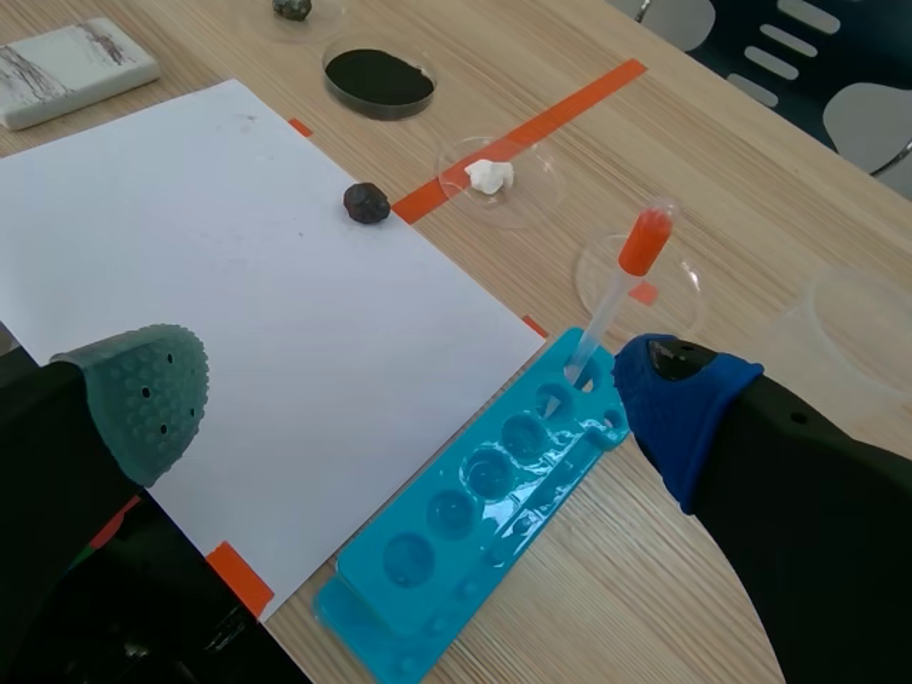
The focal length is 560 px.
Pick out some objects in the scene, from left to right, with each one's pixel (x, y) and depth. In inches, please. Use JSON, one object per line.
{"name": "white marble block", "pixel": [70, 69], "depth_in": 14.0}
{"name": "orange tape", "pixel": [241, 579], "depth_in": 9.6}
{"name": "white paper sheet", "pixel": [344, 354], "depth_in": 12.2}
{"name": "dark rock", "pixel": [365, 203], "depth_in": 13.7}
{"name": "black powder", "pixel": [376, 77], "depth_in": 17.1}
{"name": "blue test tube rack", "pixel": [405, 587], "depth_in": 7.8}
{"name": "clear petri dish", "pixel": [415, 56], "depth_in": 18.3}
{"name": "orange tape", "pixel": [431, 195], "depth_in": 15.2}
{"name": "white chunk", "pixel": [488, 177], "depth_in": 15.3}
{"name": "clear petri dish", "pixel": [537, 190], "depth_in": 16.2}
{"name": "orange tape", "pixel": [646, 292], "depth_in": 15.0}
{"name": "plastic pipette", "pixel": [653, 227], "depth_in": 7.2}
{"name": "clear petri dish", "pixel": [670, 299], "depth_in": 15.1}
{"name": "dark chair", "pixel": [802, 57], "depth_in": 39.9}
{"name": "clear plastic cup", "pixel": [844, 346], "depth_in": 15.6}

